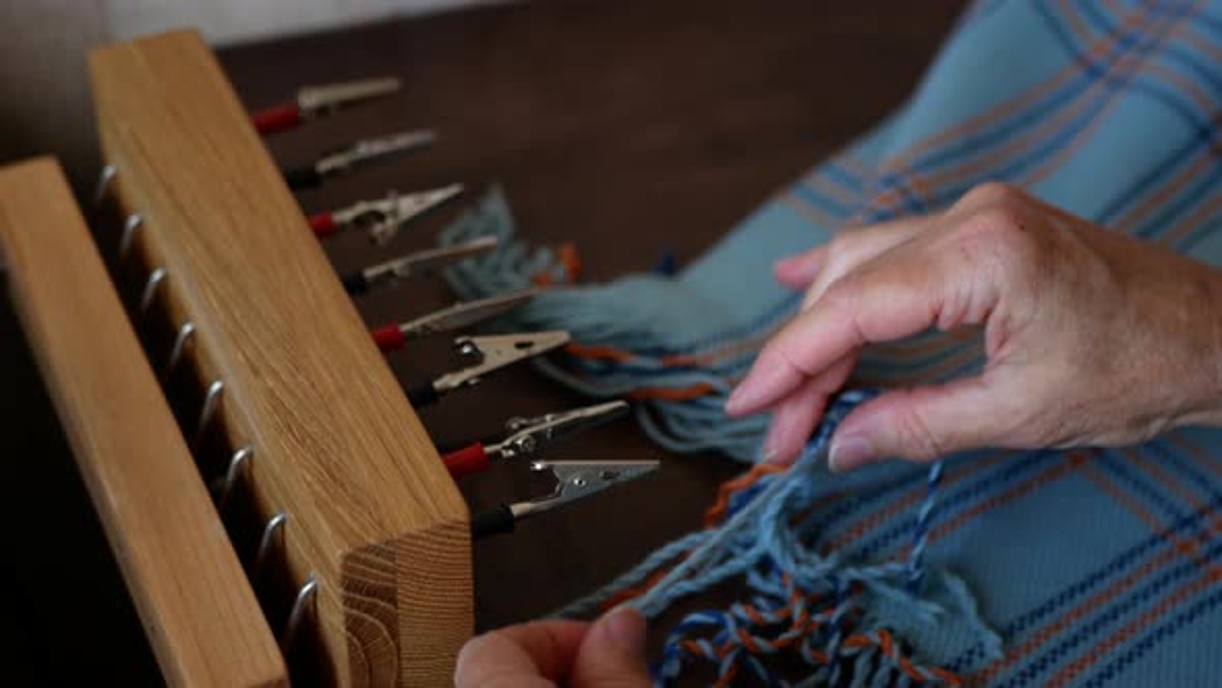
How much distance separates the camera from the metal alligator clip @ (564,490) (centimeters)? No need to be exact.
56 centimeters.

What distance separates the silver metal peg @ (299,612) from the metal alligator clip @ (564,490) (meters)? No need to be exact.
About 0.07 meters apart.

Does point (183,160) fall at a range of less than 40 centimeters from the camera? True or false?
False

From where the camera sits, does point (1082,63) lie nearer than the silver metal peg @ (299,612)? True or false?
False

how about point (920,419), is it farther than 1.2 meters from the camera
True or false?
False

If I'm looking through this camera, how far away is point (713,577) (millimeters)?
The camera is 616 millimeters from point (713,577).

